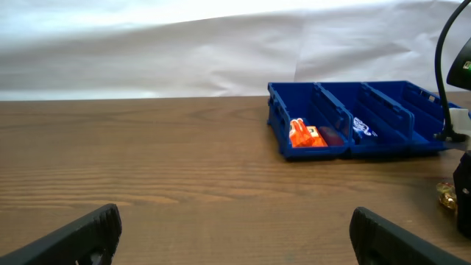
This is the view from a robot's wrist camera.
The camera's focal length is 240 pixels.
Measured at the fingertips, my distance to the blue plastic three-compartment tray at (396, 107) is 40.4cm.
